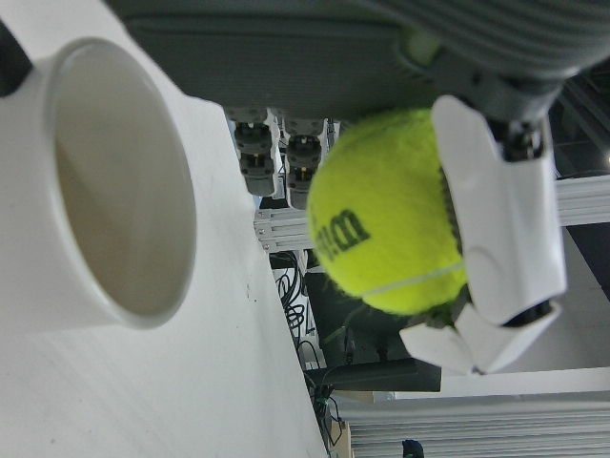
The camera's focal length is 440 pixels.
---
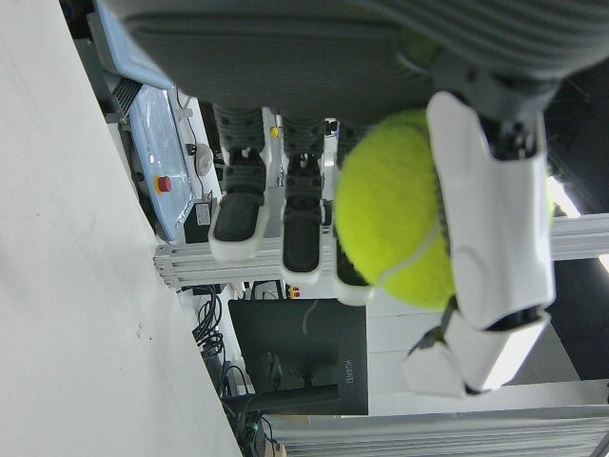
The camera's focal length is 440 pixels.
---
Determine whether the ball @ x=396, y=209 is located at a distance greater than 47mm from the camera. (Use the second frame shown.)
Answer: yes
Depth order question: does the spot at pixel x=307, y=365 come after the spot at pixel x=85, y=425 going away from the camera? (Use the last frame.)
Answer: yes
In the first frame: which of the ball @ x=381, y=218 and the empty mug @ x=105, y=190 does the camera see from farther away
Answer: the empty mug
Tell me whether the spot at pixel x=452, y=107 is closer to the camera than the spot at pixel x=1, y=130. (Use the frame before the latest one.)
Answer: yes
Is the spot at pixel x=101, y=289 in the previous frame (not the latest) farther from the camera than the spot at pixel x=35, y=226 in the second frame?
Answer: no
